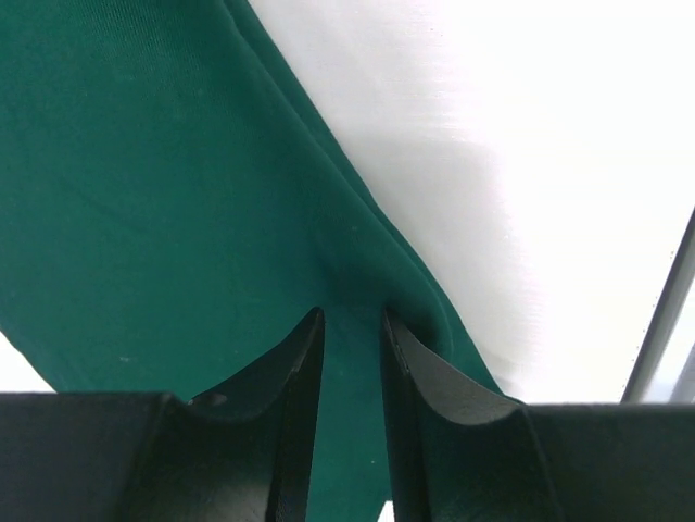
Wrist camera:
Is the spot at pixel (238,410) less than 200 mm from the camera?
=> Yes.
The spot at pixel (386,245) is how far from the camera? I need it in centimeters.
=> 17.0 cm.
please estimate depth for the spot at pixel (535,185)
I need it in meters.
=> 0.167 m.
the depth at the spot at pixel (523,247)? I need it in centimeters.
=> 17.8 cm.
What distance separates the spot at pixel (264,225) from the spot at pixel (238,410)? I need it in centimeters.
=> 11.2 cm.
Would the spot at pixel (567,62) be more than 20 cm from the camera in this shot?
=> No.
